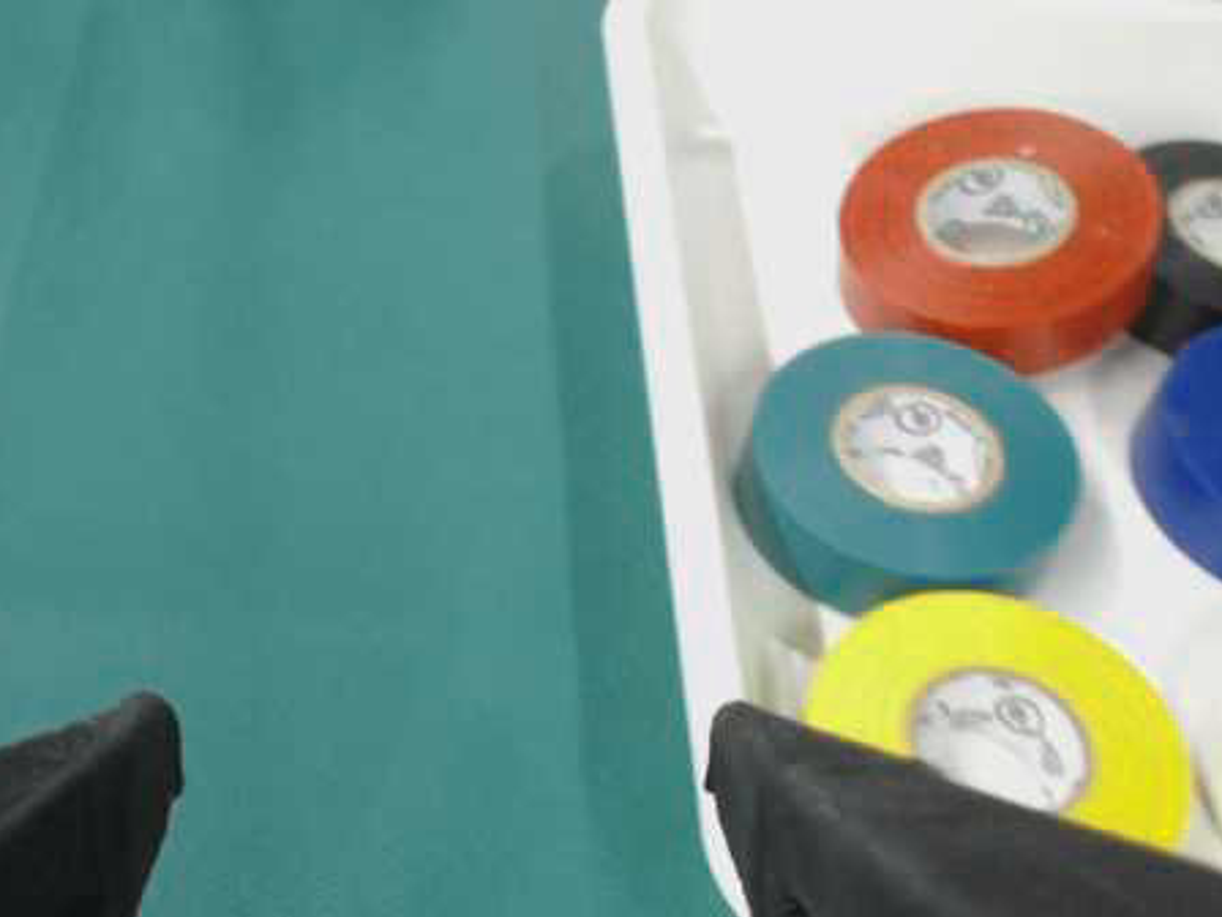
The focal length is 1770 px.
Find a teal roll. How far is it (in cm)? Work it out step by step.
Pixel: (906, 465)
Edge pixels: (734, 491), (1072, 445)
Size in pixels = √((1072 - 734)² + (491 - 445)²) = 341 px
Physical size ≈ 7.4 cm
Depth = focal length × physical size / size in pixels = 1770 × 7.4 / 341 = 38.4 cm
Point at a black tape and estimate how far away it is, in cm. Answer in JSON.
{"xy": [1196, 293], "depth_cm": 42.3}
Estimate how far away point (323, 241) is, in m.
0.435
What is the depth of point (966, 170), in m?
0.428
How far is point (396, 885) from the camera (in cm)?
33.1
